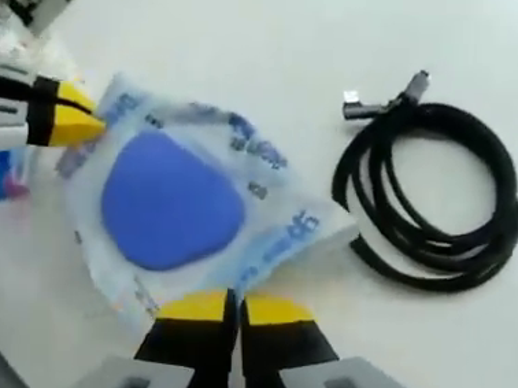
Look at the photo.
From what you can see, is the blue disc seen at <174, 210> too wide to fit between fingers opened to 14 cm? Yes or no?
no
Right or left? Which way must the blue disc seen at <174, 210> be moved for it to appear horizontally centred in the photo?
right
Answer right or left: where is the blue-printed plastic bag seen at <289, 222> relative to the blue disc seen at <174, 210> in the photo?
right
